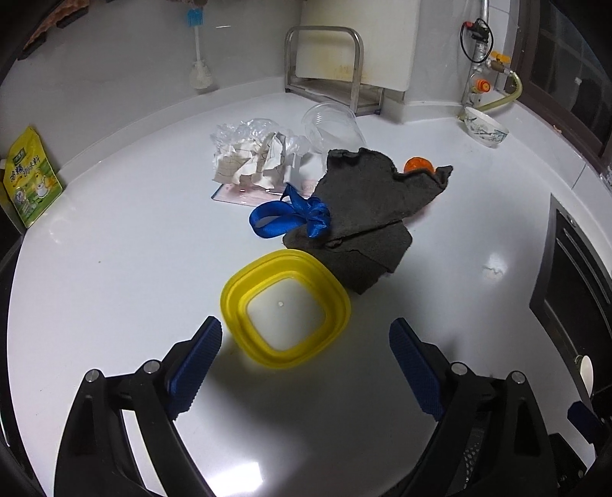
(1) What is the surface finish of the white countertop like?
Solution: Smooth and glossy
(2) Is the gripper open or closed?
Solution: Open
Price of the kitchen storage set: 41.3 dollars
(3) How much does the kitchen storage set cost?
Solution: The kitchen storage set costs 41.3 dollars.
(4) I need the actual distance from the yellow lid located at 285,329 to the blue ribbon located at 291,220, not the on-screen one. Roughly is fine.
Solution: around 8 cm
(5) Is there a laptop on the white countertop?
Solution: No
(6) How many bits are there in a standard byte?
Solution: Eight bits
